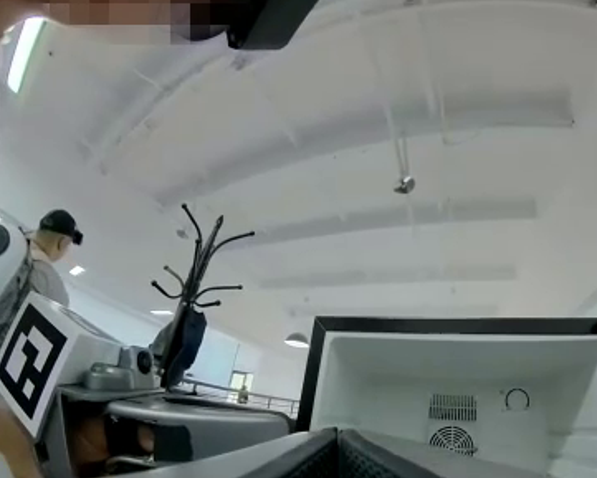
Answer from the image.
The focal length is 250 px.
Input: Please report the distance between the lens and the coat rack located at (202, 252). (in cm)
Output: 123.7 centimeters
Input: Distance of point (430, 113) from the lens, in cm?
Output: 253.6 centimeters
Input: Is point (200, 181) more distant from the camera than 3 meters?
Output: Yes
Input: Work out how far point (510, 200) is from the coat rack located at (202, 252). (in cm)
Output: 380.1 centimeters
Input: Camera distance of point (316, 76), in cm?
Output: 264.5 centimeters
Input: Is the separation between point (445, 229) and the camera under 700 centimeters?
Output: Yes
